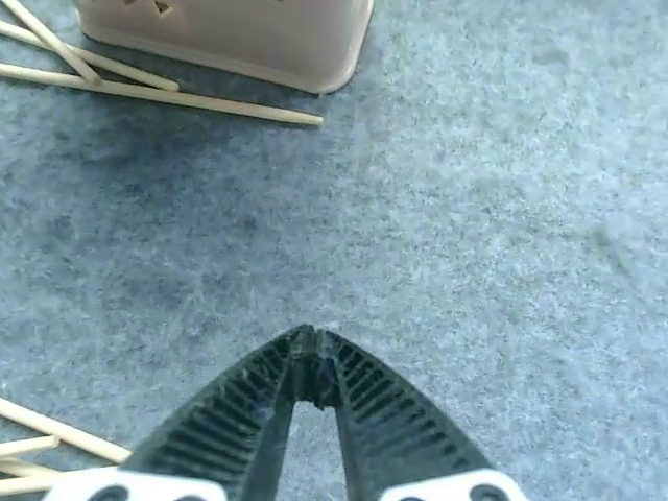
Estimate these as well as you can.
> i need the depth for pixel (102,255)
208 mm
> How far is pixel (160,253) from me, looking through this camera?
209 mm
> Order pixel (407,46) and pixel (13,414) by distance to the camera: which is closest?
Pixel (13,414)
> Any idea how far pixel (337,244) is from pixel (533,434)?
117 mm
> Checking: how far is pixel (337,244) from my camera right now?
214 mm
